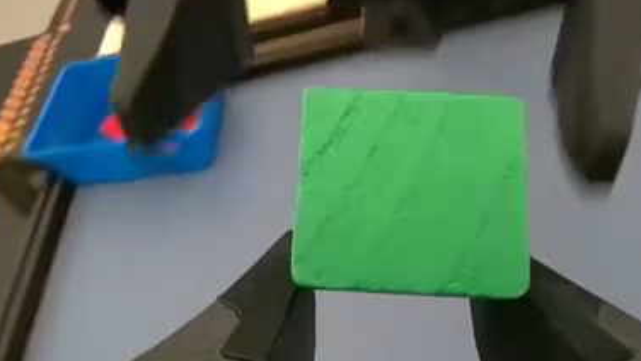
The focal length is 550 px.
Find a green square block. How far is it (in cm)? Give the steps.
Position in the image: (413, 189)
Edges: (299, 187), (525, 198)
Size in the image = sqrt((525 - 299)^2 + (198 - 187)^2) = 226 px
True size: about 3.0 cm
Depth = focal length * true size / size in the image = 550 * 3.0 / 226 = 7.3 cm
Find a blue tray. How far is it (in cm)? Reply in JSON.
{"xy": [94, 160], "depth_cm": 44.8}
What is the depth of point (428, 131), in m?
0.07
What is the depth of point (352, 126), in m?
0.07
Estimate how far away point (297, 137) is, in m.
0.46
